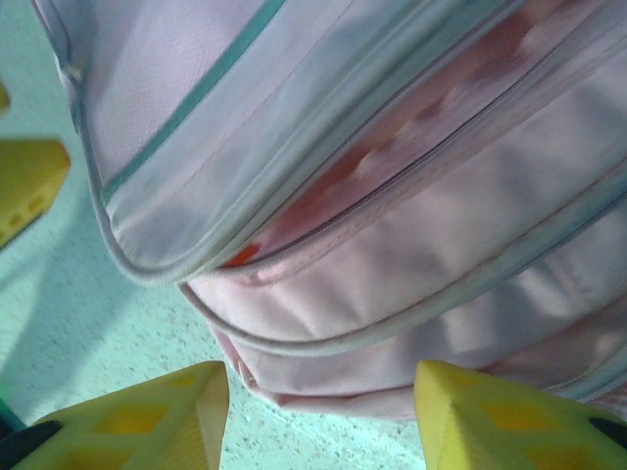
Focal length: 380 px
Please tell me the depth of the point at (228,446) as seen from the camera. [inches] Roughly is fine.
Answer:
approximately 10 in
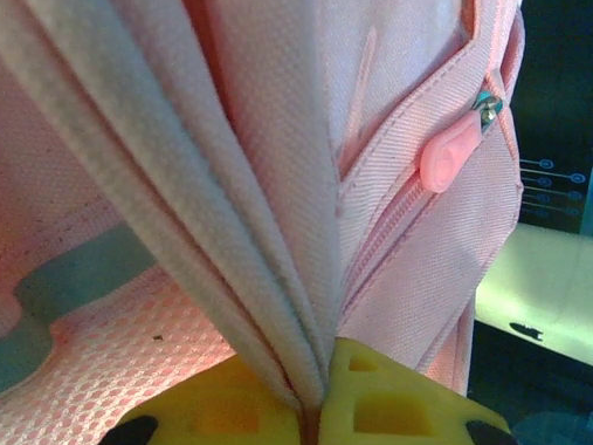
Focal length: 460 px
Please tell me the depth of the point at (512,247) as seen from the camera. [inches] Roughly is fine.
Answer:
approximately 23 in
